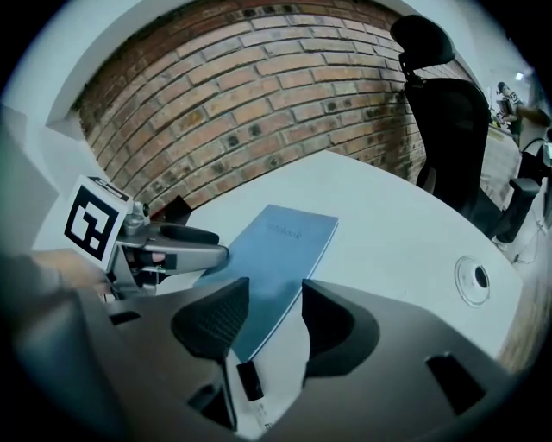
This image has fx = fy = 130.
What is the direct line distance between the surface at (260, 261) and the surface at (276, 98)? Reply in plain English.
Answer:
The actual distance between the surface at (260, 261) and the surface at (276, 98) is close to 455 millimetres.
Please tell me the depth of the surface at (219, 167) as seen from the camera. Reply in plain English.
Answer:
The depth of the surface at (219, 167) is 402 millimetres.
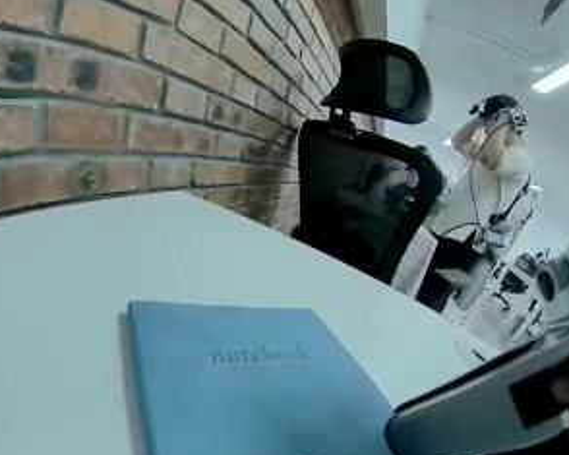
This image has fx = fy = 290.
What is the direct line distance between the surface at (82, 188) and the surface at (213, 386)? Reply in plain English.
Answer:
The actual distance between the surface at (82, 188) and the surface at (213, 386) is close to 326 millimetres.
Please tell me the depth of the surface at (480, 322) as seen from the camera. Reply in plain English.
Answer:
The depth of the surface at (480, 322) is 3290 millimetres.
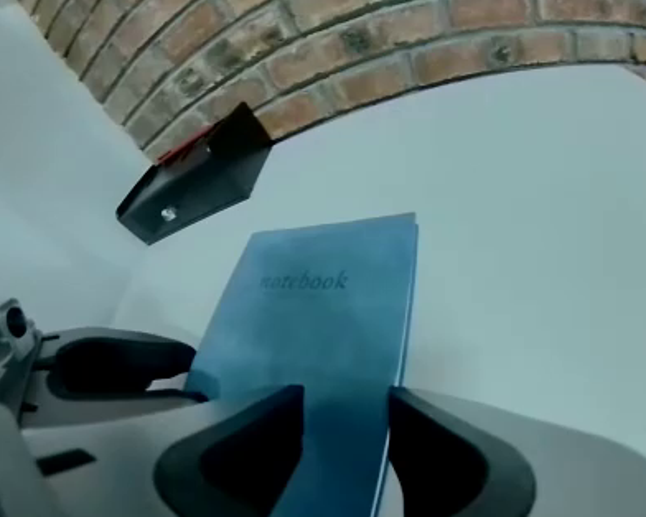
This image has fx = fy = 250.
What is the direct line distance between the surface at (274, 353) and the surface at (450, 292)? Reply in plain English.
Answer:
The actual distance between the surface at (274, 353) and the surface at (450, 292) is close to 103 millimetres.
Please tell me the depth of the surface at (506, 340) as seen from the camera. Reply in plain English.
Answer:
The depth of the surface at (506, 340) is 95 millimetres.
